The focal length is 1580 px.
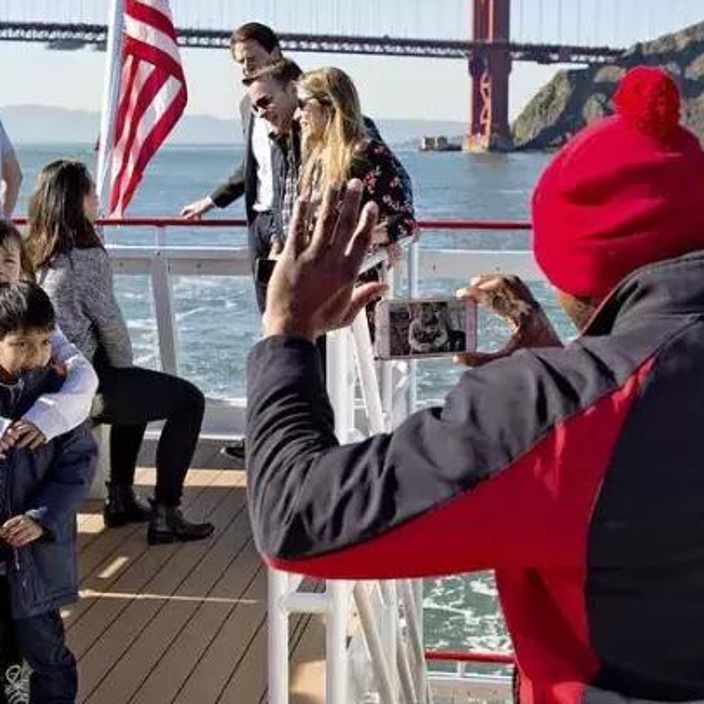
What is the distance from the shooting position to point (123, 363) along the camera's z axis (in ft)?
13.6

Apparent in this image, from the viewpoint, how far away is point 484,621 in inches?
261

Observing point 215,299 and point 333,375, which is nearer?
point 333,375

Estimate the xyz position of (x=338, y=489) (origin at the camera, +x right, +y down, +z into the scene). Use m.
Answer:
(-0.01, 0.10, 1.15)

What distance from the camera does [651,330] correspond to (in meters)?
1.12

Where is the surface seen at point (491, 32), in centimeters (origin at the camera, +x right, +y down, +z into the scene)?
(459, -1053, 5217)

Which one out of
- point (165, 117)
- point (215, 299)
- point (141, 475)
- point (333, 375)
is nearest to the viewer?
point (333, 375)

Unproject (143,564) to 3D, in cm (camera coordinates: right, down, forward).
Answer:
(-52, 53, 396)

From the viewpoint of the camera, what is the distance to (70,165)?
3.91 metres

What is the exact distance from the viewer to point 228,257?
5.16 meters

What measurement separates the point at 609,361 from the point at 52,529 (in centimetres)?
176

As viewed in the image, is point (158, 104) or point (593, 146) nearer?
point (593, 146)

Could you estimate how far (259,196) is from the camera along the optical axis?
4.43 meters

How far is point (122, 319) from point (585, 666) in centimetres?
309

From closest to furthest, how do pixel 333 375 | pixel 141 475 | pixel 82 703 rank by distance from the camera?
1. pixel 333 375
2. pixel 82 703
3. pixel 141 475

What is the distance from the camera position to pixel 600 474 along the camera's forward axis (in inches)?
42.9

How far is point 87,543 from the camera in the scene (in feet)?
13.5

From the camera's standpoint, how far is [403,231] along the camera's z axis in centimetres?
329

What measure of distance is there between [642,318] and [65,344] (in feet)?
6.59

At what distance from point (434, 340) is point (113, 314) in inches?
96.6

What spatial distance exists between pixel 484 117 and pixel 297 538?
53.7 metres

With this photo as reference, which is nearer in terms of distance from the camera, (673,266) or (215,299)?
(673,266)

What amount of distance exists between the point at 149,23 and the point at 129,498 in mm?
2549
